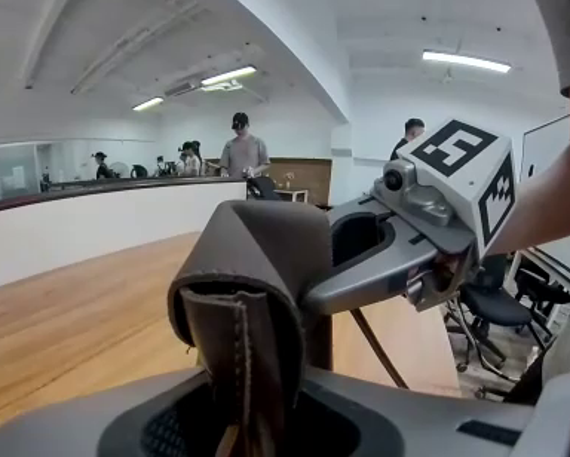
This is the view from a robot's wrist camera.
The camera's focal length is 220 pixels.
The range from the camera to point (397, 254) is 15.2 cm.
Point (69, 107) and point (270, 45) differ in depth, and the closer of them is point (270, 45).
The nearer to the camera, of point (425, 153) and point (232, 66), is point (425, 153).
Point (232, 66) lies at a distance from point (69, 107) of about 433.0 cm.
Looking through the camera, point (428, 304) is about 20.5 cm away.
